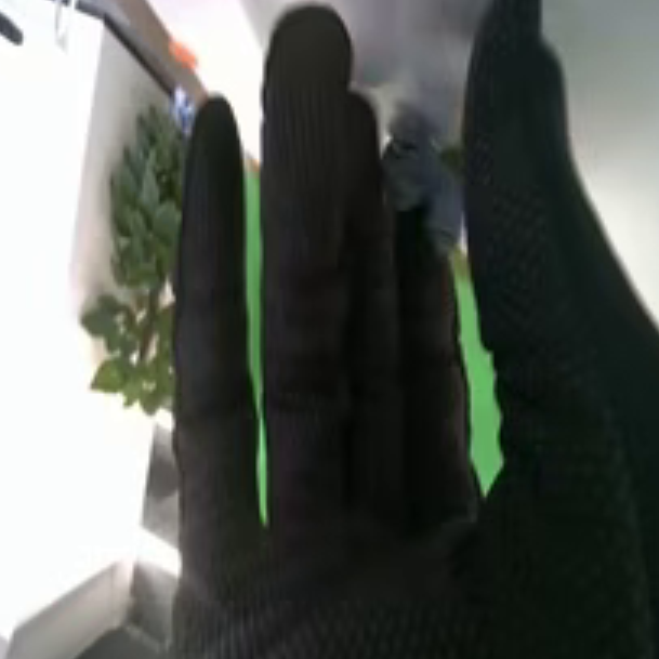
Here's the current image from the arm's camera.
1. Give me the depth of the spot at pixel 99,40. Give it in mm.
2461 mm
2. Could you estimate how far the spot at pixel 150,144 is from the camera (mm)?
2667 mm
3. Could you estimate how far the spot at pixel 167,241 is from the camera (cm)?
263.2 cm
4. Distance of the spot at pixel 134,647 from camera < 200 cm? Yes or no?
no
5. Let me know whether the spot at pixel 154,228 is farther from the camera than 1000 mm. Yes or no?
yes
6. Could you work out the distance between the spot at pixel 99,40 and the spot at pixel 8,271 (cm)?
99.1 cm
